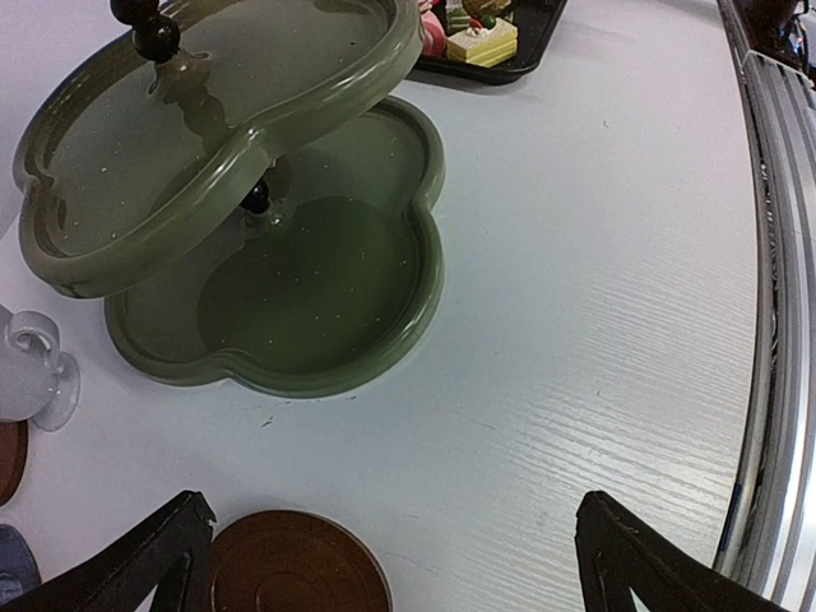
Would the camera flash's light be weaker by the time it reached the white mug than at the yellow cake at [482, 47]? no
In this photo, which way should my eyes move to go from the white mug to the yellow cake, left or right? right
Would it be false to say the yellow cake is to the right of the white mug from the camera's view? no
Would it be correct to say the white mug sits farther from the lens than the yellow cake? no
